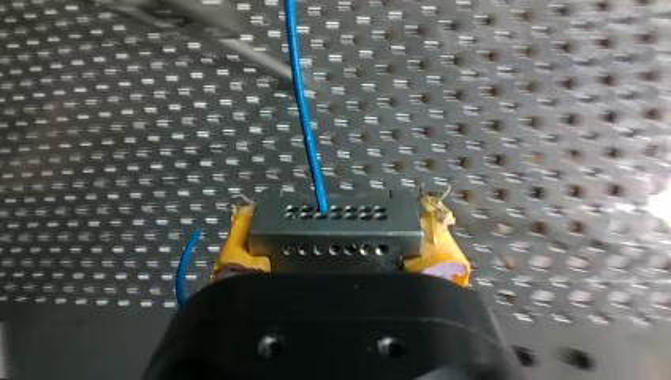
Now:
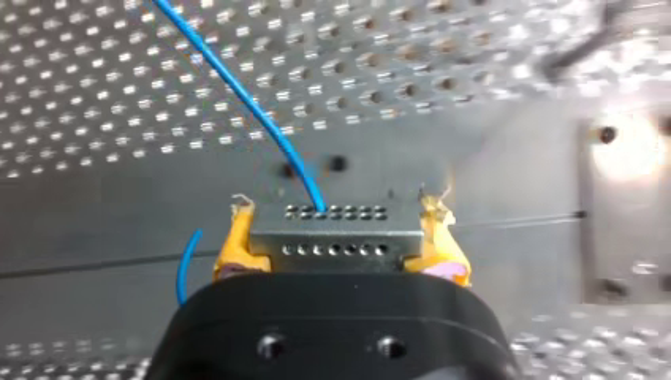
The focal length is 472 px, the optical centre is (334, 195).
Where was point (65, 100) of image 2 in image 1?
hidden
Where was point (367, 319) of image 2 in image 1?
on the gripper
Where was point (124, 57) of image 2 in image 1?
hidden
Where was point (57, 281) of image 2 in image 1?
out of view
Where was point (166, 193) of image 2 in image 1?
hidden
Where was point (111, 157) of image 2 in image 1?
hidden
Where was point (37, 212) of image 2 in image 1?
hidden
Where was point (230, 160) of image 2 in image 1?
hidden
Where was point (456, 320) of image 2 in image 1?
on the gripper
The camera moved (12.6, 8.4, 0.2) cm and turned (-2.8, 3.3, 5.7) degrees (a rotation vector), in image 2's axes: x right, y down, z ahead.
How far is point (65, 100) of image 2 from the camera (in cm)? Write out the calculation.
Same point in image 1: hidden, so can't triangulate
Estimated depth ~ 31.4 cm
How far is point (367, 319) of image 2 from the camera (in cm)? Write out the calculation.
Same point in image 1: it moves with the camera, so can't triangulate
Estimated depth ~ 7.6 cm
